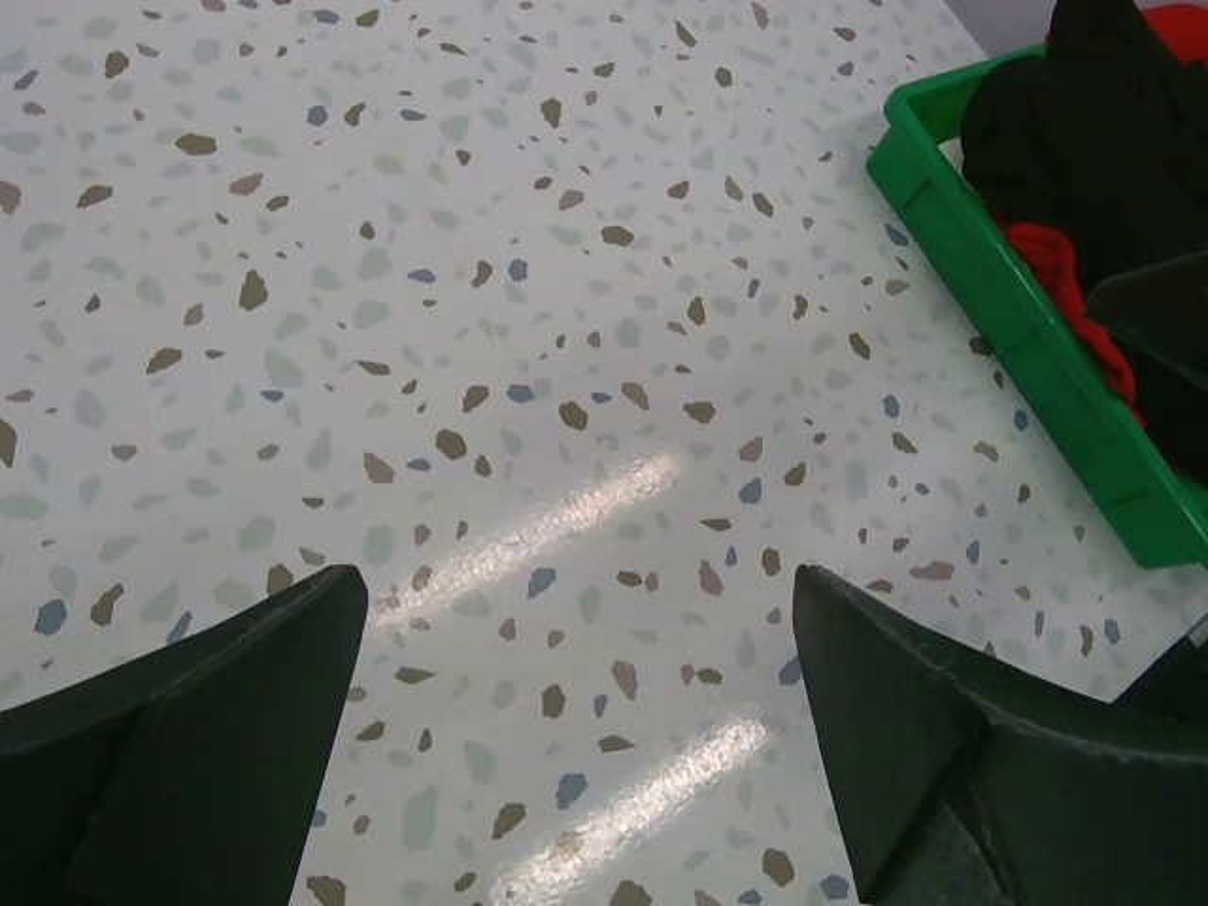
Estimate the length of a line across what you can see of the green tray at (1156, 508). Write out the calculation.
Physical size ≈ 35.7 cm
Edges: (921, 79), (1147, 567)
Size in the image = sqrt((1147 - 921)^2 + (567 - 79)^2) = 538 px
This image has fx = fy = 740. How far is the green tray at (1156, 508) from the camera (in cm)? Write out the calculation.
Distance = focal length * physical size / size in the image = 740 * 35.7 / 538 = 49.1 cm
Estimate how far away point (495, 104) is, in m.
0.480
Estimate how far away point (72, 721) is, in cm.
7.3
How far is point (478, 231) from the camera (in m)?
0.446
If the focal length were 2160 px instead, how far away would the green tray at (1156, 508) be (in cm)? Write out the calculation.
Distance = focal length * physical size / size in the image = 2160 * 35.7 / 538 = 143.3 cm
